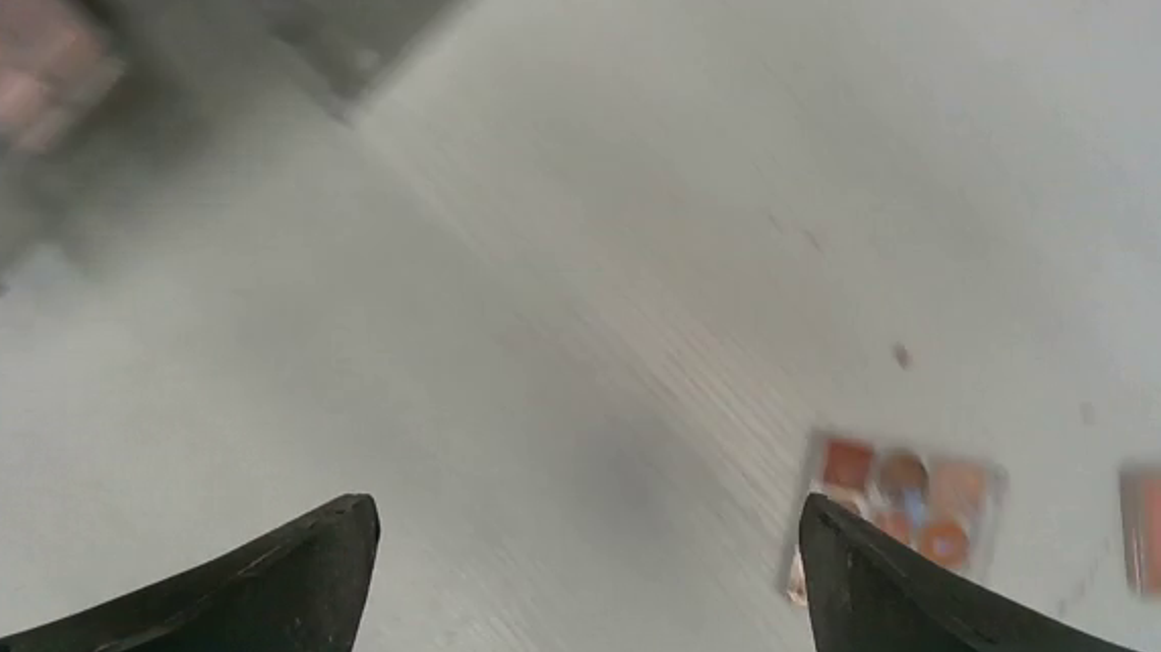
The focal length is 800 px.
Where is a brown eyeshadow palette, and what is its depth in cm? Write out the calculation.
Position in the image: (930, 496)
Edge pixels: (812, 481), (996, 524)
Size in pixels = sqrt((996 - 812)^2 + (524 - 481)^2) = 189 px
Physical size ≈ 6.9 cm
Distance from the camera = focal length * physical size / size in pixels = 800 * 6.9 / 189 = 29.2 cm
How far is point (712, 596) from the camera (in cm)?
29.3
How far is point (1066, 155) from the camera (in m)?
0.284
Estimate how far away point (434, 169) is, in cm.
29.0
